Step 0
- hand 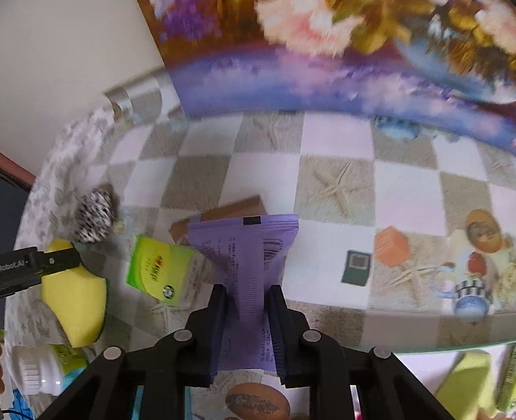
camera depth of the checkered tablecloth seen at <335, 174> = 19.1 cm
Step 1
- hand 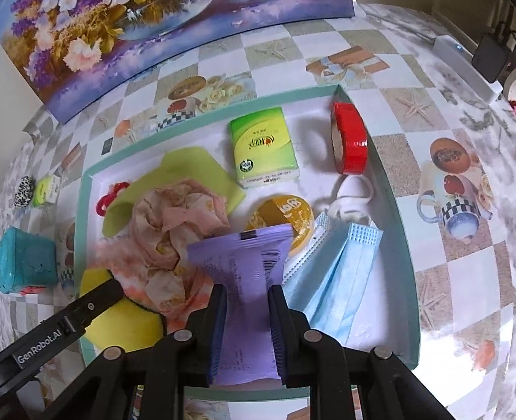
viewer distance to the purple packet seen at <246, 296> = 11.0 cm
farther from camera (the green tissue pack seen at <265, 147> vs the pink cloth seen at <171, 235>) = the green tissue pack
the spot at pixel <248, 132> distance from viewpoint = 18.8 cm
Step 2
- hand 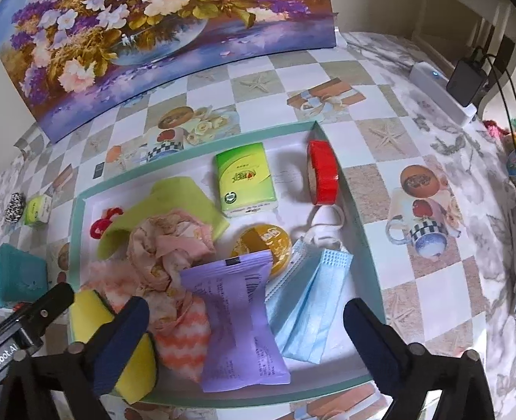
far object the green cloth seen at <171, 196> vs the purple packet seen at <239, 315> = the green cloth
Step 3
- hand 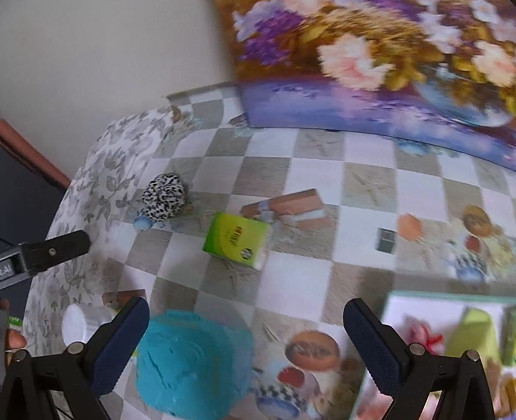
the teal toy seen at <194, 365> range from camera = 12.7 cm
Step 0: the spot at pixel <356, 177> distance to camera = 18.5 cm
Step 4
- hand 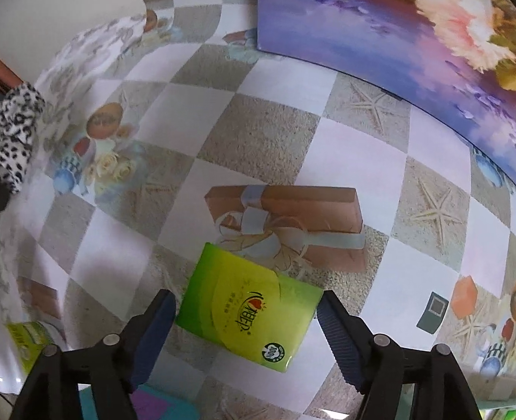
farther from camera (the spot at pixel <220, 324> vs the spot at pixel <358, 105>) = the spot at pixel <358, 105>
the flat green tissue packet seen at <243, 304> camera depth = 10.2 cm
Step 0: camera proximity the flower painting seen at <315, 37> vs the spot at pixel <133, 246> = the flower painting seen at <315, 37>
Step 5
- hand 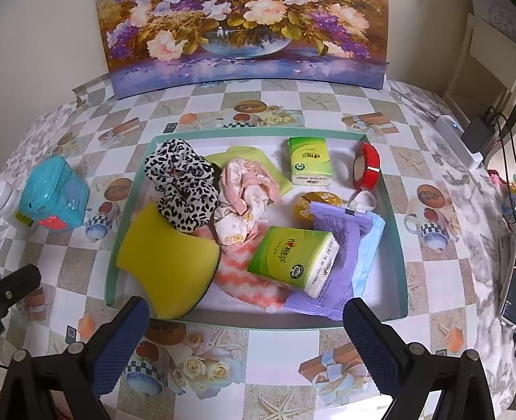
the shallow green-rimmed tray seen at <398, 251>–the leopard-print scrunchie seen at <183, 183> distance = 22.0 cm
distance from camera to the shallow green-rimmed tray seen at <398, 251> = 20.3 cm
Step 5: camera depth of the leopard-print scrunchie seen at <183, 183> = 20.7 cm
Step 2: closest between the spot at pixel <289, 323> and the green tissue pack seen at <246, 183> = the spot at pixel <289, 323>
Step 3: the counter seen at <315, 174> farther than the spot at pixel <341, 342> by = 9.2 cm
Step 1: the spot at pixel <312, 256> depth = 15.3 cm
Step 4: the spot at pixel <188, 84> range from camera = 17.3 cm
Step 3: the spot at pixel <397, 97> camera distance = 22.7 cm
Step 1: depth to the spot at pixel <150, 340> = 13.9 cm
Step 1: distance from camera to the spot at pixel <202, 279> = 15.3 cm
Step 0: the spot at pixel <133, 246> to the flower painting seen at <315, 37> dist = 26.9 cm
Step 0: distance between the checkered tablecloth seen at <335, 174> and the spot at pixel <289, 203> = 4.8 cm
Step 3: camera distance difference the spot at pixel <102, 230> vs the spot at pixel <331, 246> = 11.1 cm
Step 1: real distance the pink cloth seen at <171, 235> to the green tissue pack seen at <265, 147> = 9.6 cm
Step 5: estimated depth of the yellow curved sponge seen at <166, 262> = 17.8 cm
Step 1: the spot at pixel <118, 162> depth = 22.8 cm
